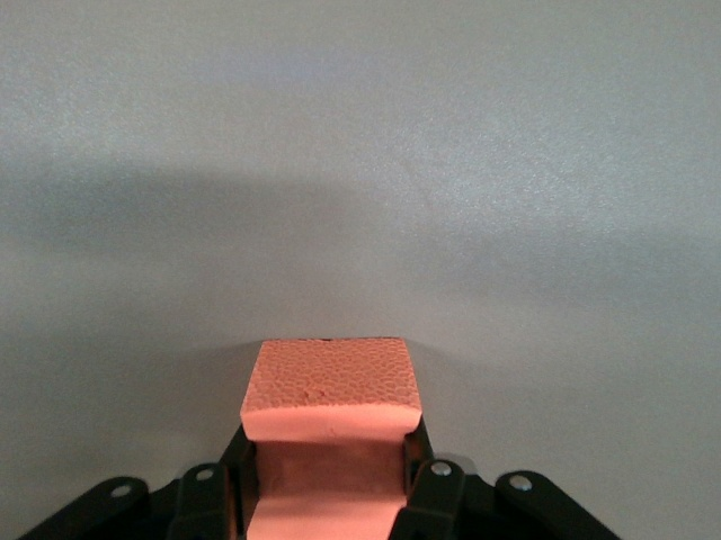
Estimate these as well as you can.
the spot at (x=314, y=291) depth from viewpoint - 182 mm
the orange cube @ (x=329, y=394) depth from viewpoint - 135 mm
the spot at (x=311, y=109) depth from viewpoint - 169 mm
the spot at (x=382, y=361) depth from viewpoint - 161 mm
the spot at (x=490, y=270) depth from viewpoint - 186 mm
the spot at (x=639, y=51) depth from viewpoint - 174 mm
